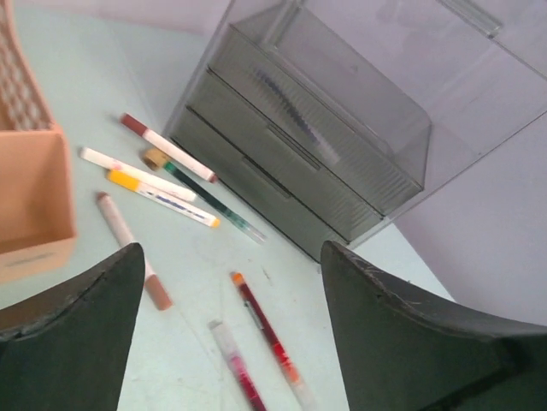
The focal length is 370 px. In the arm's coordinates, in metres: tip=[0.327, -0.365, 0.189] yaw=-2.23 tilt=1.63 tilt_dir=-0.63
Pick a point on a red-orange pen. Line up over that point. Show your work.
Red-orange pen: at (302, 394)
Going straight down, the gripper lands at: (111, 381)
Error right in the picture ≈ 0.173 m
Error up in the picture ≈ 0.015 m, after correcting for the viewing angle (in raw pixels, the point is below the landing spot)
Picture right, in the arm's axes = (cos(yaw), sin(yaw)) = (cos(-2.23), sin(-2.23)) = (-0.612, -0.790)
Picture up, in the arm's axes = (-sin(yaw), cos(yaw)) = (0.790, -0.612)
Move = error right * picture right + error up * picture up = 0.173 * (-0.612, -0.790) + 0.015 * (0.790, -0.612) = (-0.094, -0.146) m
Goal = tip + move = (0.327, -0.365) + (-0.094, -0.146) = (0.233, -0.511) m
Length of the move = sqrt((-0.094)^2 + (-0.146)^2) = 0.174 m
Lined up to begin with (within 0.02 m)? 0.174 >= 0.02, so no
